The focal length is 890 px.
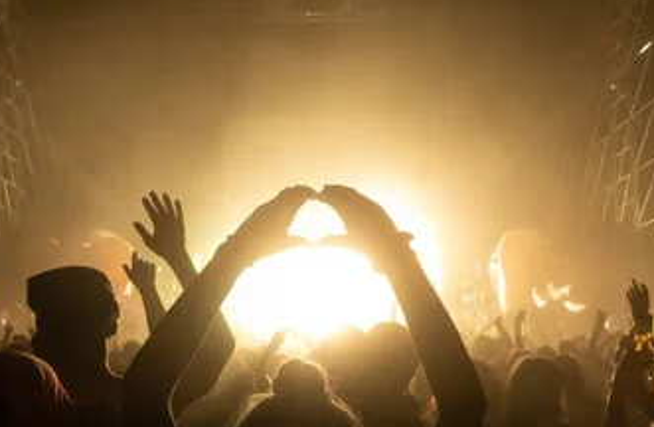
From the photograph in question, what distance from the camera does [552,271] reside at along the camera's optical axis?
19.4 metres

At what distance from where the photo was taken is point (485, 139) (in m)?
22.1

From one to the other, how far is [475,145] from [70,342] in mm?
20059

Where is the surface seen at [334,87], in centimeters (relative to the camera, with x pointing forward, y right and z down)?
(2256, 20, -317)

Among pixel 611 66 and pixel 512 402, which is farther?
pixel 611 66

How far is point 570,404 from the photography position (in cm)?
412

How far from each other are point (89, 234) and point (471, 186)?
9383mm

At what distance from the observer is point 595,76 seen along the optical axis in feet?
69.6

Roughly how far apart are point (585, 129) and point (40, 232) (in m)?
13.0

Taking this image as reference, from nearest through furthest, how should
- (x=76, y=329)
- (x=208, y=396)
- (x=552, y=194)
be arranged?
(x=76, y=329) → (x=208, y=396) → (x=552, y=194)

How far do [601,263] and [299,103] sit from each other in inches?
337

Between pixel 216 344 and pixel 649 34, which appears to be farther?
pixel 649 34

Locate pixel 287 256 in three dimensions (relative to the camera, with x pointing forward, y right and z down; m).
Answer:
(16.98, -0.76, 0.82)

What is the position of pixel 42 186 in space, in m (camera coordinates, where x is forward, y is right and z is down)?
(20.48, -6.62, -0.62)

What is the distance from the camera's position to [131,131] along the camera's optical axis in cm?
2212

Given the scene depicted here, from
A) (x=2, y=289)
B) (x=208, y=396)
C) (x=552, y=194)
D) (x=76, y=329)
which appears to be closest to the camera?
(x=76, y=329)

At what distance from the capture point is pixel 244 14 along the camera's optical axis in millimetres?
22001

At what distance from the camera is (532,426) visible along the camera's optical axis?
3164 millimetres

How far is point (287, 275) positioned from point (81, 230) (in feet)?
20.3

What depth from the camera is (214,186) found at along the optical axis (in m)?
22.4

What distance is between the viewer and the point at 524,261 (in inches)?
785

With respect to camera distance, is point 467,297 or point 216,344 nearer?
point 216,344

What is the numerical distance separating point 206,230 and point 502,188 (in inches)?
292
